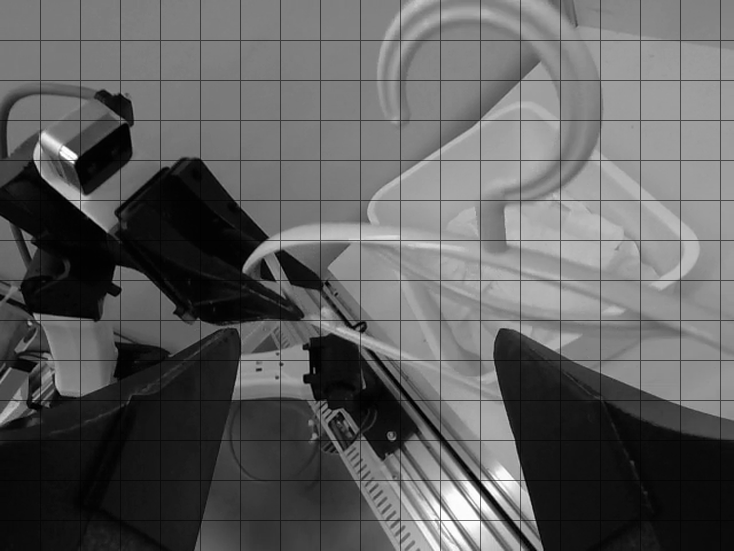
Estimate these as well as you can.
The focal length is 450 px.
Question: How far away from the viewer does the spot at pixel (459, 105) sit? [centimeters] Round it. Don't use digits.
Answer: eighty-nine centimetres

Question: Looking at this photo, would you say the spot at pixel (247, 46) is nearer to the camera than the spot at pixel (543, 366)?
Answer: no

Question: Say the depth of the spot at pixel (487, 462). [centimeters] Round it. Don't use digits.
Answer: fifty-seven centimetres

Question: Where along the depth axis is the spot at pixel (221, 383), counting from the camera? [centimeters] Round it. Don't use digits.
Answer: thirteen centimetres

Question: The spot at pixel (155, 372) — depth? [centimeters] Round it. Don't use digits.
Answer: eleven centimetres

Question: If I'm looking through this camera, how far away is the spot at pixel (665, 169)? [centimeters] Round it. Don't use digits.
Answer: sixty-five centimetres

